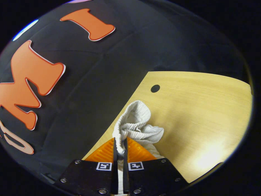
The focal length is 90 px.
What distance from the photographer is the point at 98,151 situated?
8.2cm

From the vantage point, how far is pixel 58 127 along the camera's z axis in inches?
13.76

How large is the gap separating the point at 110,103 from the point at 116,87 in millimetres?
112

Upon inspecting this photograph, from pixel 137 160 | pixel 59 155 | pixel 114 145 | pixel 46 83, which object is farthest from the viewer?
pixel 59 155

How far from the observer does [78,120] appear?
0.423 metres

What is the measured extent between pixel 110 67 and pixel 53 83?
0.322m

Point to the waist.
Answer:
(136, 125)

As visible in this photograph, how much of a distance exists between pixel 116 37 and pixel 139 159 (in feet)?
2.005

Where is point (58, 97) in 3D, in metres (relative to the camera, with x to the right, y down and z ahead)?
(-0.345, -0.007, 0.328)

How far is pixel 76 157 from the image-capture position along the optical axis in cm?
43.4

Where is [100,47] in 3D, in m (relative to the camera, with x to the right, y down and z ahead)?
(-0.153, -0.321, 0.400)

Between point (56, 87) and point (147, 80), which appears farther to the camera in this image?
point (147, 80)

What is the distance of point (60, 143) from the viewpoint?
36.1 cm

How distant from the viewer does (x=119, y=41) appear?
44.3 centimetres

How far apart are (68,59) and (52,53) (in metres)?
0.112

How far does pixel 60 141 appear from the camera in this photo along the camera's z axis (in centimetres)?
36.2

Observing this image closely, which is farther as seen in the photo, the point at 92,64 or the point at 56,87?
the point at 92,64

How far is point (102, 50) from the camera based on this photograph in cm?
41.2
